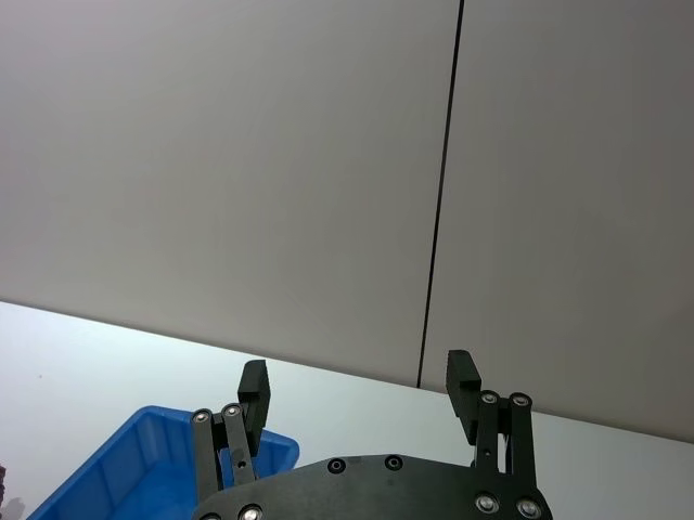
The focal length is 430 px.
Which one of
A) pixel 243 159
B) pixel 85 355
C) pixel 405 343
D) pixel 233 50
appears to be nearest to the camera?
pixel 233 50

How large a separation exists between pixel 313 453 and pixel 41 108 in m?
0.589

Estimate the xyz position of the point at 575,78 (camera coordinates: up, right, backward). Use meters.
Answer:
(0.175, 0.221, -0.405)

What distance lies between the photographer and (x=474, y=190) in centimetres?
47.1

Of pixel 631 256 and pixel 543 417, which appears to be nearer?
pixel 631 256

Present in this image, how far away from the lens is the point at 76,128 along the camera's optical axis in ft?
1.922

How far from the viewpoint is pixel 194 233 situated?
597mm

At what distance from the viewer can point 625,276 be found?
45.9 centimetres

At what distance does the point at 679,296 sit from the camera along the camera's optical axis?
17.69 inches

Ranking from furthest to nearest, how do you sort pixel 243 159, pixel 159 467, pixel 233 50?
pixel 243 159 → pixel 233 50 → pixel 159 467

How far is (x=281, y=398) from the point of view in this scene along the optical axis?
0.558 metres

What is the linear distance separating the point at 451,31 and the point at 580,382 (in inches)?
17.00

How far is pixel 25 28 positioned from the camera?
0.551 meters

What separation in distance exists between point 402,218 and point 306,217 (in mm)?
122

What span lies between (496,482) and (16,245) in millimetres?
842

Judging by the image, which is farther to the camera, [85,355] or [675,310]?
[85,355]

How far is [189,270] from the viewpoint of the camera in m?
0.624

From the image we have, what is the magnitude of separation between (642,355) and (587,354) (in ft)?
0.185

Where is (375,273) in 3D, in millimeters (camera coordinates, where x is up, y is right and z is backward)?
(-17, 39, -544)

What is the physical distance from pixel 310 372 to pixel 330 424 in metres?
0.101

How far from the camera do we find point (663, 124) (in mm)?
398

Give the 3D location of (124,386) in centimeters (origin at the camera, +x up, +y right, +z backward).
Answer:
(-16.9, -29.6, -56.8)

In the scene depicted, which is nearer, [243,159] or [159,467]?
[159,467]
